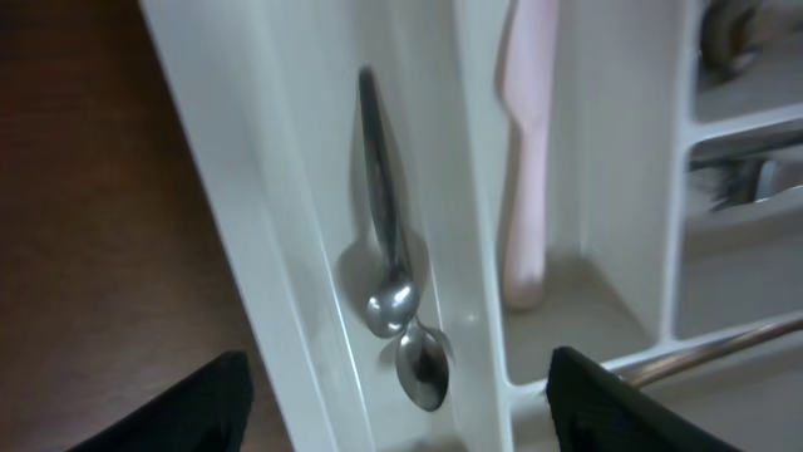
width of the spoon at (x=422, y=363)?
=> Looks like 2.7 cm.
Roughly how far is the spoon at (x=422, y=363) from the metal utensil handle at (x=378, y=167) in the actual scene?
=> It's about 10.8 cm.
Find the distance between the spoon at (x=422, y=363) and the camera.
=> 21.9 cm.
